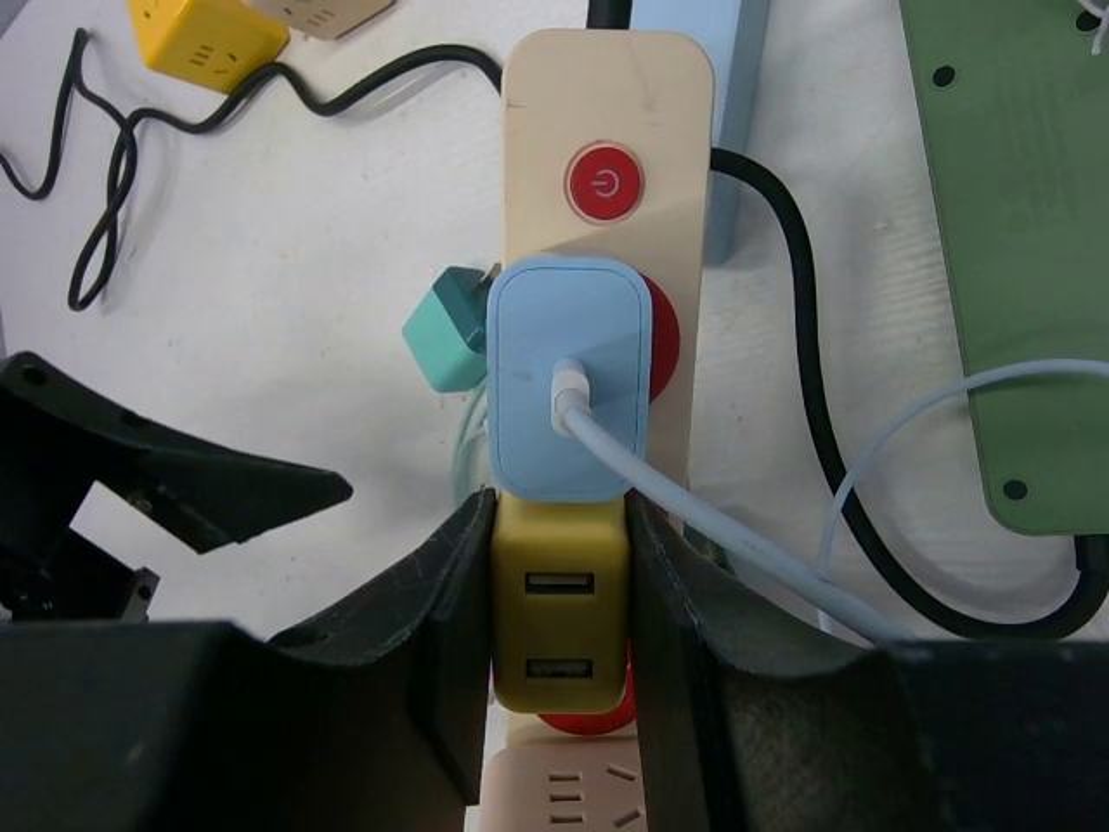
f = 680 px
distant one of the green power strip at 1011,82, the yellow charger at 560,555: the green power strip
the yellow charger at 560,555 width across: 17 millimeters
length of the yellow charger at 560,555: 39 millimeters
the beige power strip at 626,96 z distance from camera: 138 millimeters
